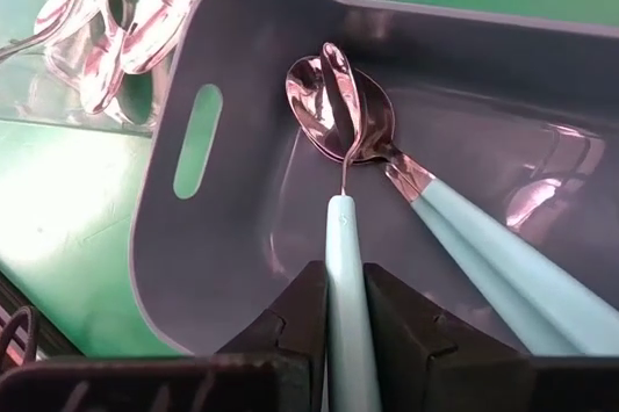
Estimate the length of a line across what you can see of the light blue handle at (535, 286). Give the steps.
Actual size ≈ 1.8 cm
Endpoints: (525, 300), (553, 263)
Apparent size = sqrt((553 - 525)^2 + (300 - 263)^2) = 46 px
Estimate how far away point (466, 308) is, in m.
0.167
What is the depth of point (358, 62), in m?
0.181
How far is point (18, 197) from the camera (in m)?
0.301
